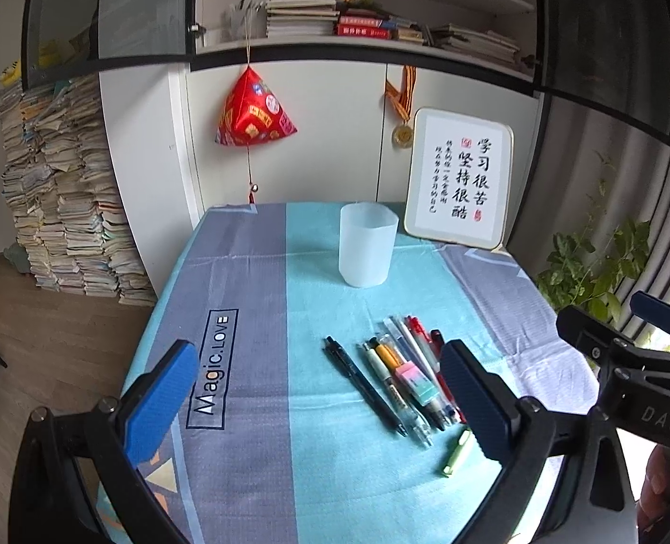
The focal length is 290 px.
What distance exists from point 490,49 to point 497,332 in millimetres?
903

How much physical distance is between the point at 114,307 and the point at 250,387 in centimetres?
112.5

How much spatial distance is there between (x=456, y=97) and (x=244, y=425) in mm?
860

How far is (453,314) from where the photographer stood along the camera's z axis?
36.3 cm

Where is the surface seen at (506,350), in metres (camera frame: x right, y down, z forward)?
(0.216, 0.101, 0.311)

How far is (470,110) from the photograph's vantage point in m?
0.672

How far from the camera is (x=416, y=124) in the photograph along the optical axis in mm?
460

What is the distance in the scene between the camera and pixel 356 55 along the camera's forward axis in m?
0.587

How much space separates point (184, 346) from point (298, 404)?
19.2cm

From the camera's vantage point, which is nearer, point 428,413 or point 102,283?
point 428,413

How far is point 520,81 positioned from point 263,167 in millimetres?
847

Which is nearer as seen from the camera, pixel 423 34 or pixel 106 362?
pixel 423 34

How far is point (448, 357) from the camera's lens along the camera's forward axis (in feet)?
0.340

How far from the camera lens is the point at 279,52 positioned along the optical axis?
565 mm

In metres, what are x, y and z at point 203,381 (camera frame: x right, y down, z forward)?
(-0.136, 0.117, 0.268)

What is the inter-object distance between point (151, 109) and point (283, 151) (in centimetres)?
38.4

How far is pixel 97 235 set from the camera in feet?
2.765

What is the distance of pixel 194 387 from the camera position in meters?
0.260

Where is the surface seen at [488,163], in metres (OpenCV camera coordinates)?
(0.282, -0.194, 0.450)

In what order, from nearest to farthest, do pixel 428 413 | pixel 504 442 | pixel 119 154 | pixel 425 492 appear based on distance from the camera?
pixel 504 442 → pixel 425 492 → pixel 428 413 → pixel 119 154

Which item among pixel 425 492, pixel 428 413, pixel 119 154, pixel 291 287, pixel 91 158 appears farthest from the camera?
pixel 91 158

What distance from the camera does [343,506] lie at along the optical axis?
0.599ft
